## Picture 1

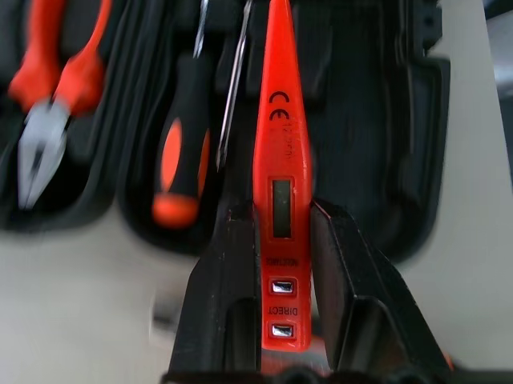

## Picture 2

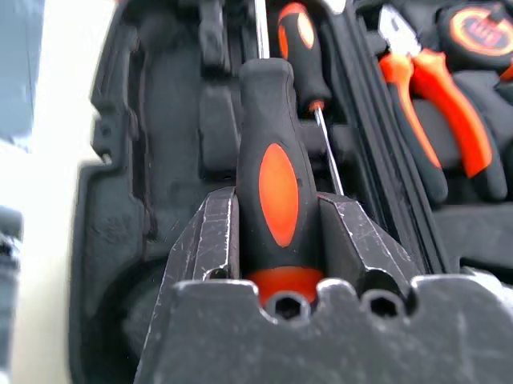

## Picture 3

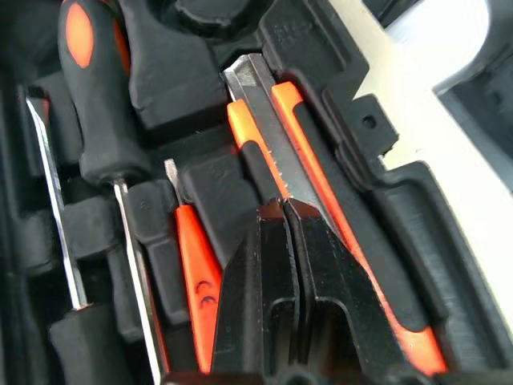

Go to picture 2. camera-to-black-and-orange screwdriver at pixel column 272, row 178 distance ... 9 cm
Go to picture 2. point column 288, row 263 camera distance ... 8 cm
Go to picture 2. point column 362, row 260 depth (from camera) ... 6 cm
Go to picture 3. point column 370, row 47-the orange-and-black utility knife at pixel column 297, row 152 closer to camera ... The orange-and-black utility knife at pixel column 297, row 152
